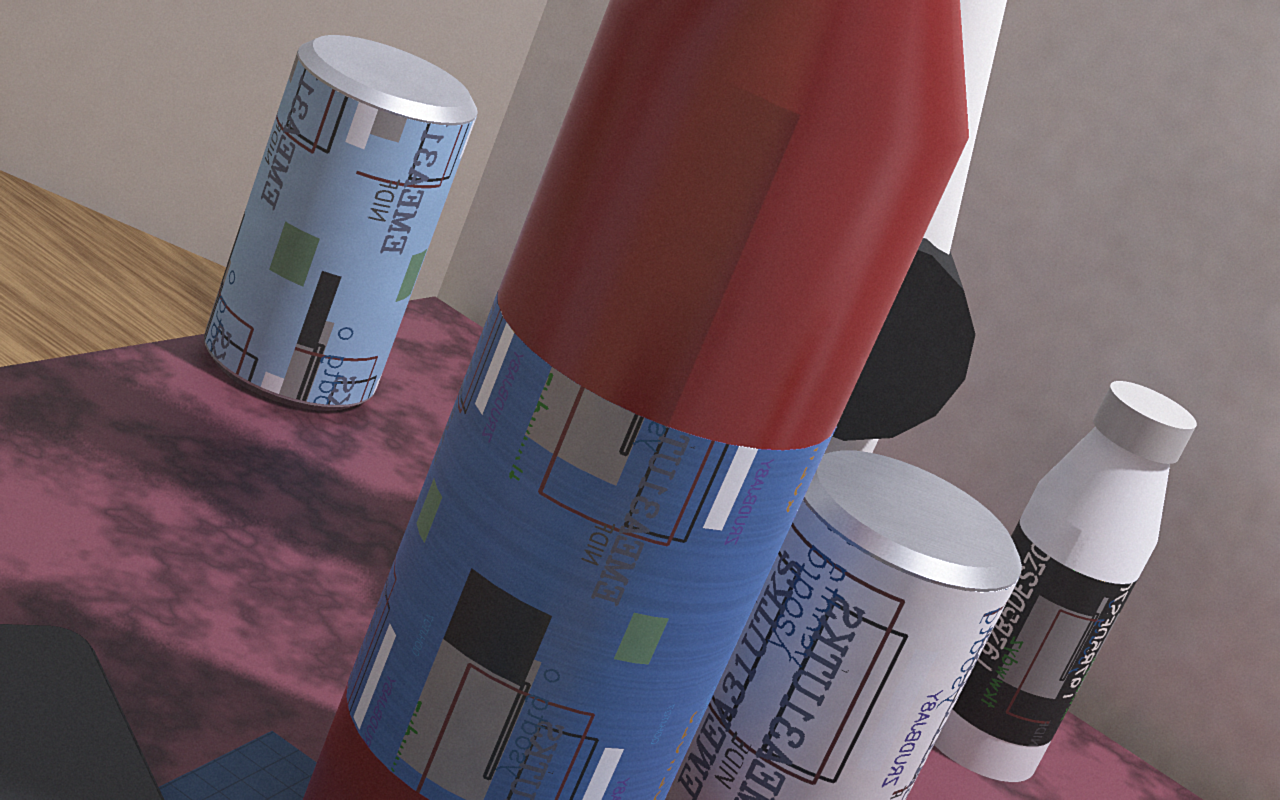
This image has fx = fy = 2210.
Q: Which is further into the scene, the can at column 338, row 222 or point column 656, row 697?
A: the can at column 338, row 222
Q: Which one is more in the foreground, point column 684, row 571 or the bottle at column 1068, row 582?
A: point column 684, row 571
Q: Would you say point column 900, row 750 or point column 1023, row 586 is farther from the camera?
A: point column 1023, row 586
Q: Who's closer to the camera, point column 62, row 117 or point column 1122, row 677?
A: point column 1122, row 677
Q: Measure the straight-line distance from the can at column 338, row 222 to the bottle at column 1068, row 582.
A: 0.275 m
